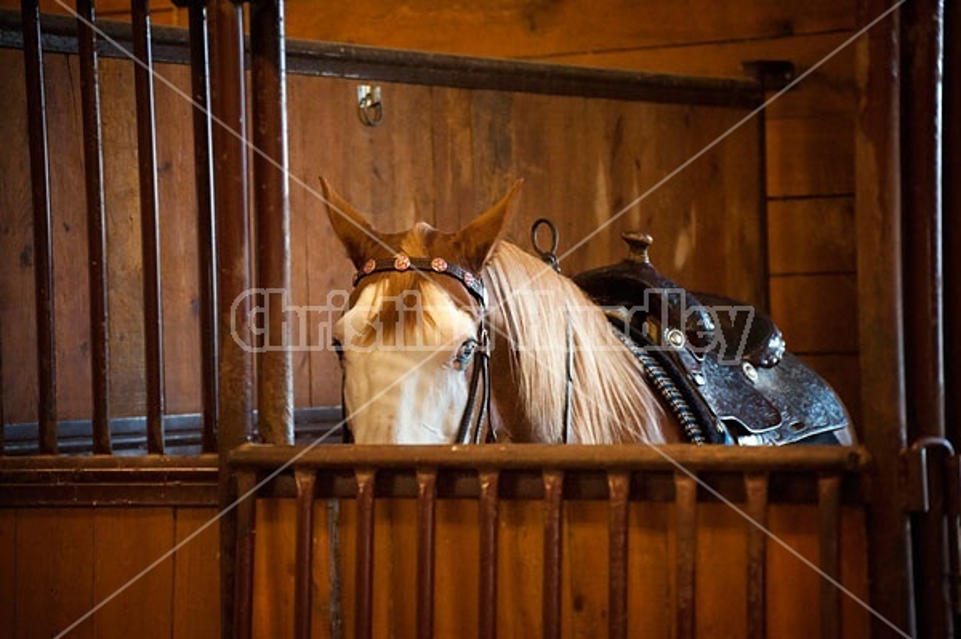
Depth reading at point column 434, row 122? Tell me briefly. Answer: The depth is 4.80m.
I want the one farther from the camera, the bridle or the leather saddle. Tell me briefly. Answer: The leather saddle, by depth.
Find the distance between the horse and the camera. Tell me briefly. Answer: That's 3.29m.
